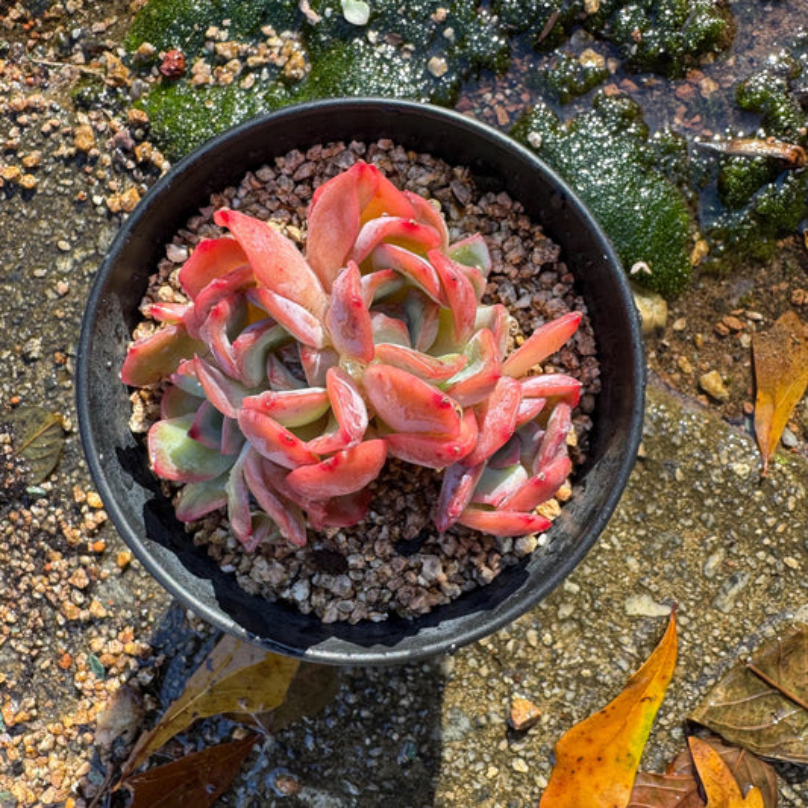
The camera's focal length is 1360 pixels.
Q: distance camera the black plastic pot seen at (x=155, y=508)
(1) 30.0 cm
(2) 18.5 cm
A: (1)
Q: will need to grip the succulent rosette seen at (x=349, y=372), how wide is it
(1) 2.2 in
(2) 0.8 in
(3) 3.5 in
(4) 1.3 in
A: (3)
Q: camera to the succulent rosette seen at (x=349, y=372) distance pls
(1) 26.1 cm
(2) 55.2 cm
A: (1)
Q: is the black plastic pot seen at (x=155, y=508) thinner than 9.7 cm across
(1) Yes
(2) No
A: (2)
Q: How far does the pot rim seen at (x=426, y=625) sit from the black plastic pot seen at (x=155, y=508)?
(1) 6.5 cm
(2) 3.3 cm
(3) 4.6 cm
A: (1)
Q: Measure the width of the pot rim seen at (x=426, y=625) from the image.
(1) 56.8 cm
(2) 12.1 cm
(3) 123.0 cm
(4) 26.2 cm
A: (2)
